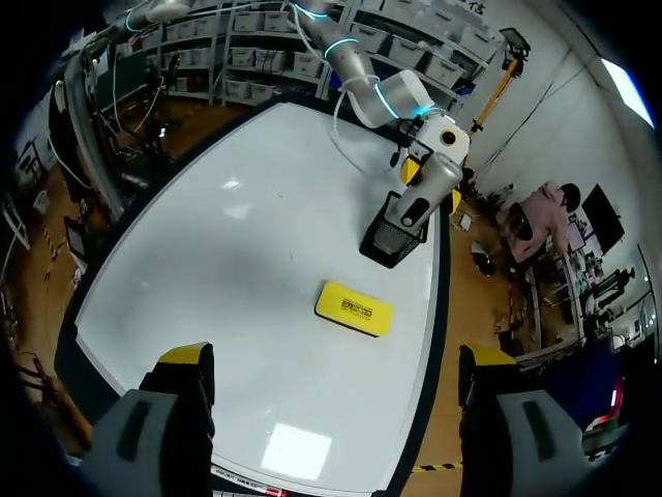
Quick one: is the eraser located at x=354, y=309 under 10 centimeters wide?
Yes.
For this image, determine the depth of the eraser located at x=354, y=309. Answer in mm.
About 301 millimeters.
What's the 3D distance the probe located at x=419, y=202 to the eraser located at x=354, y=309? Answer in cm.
About 17.0 centimeters.
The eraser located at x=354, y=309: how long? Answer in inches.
About 4.5 inches.
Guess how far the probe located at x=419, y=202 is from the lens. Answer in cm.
About 26.2 centimeters.
